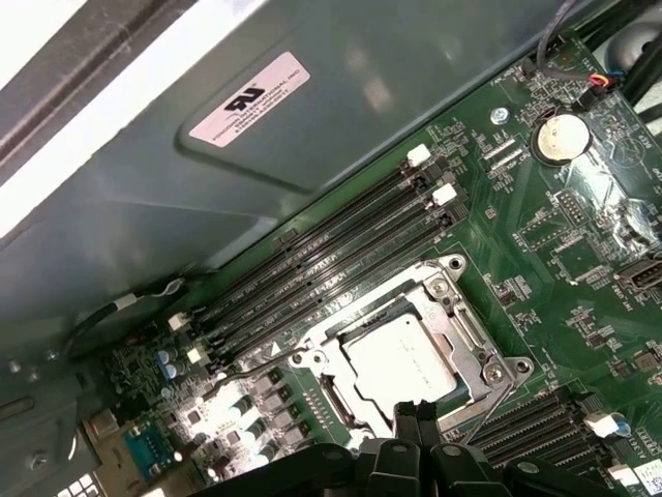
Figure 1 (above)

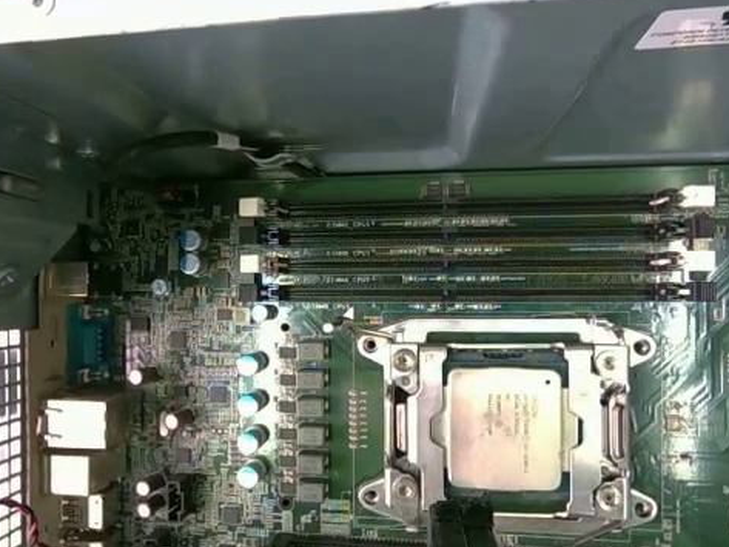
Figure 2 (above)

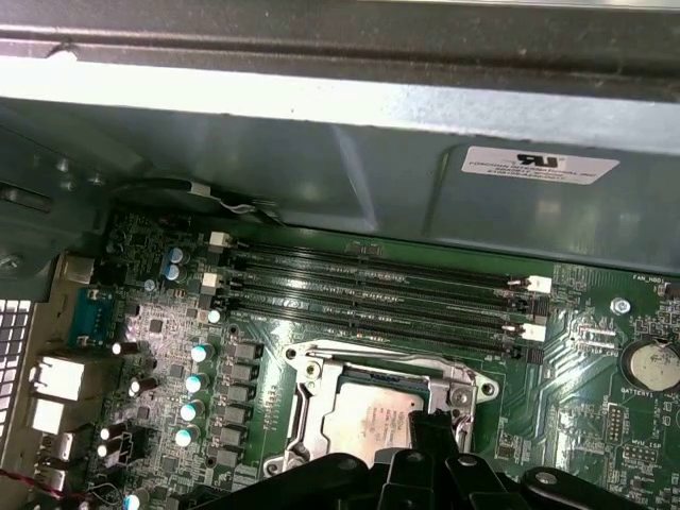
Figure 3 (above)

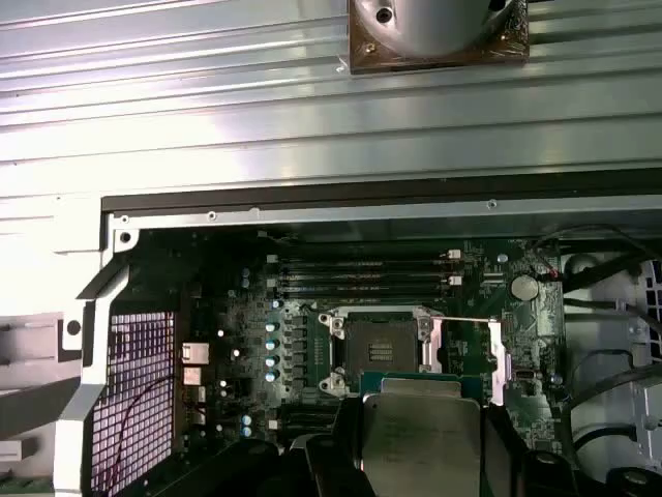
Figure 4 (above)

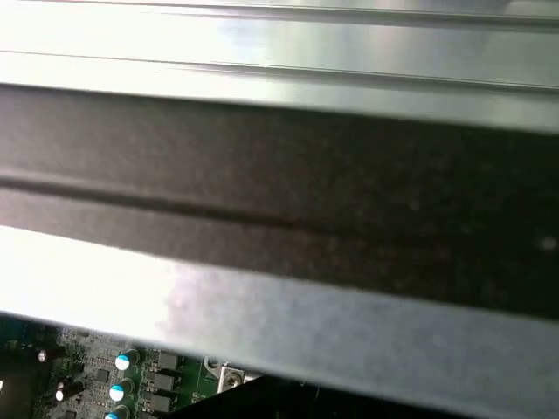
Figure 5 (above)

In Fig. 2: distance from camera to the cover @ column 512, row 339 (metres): 0.22
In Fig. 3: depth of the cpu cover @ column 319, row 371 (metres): 0.20
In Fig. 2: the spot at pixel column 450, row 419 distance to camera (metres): 0.21
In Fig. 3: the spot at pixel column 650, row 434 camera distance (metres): 0.18
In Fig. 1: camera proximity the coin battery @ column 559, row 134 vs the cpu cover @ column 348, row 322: coin battery
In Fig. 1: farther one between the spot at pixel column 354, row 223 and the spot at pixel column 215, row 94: spot at pixel column 354, row 223
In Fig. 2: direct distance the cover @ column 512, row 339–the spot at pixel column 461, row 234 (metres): 0.04
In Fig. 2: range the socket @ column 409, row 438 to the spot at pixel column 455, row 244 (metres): 0.07
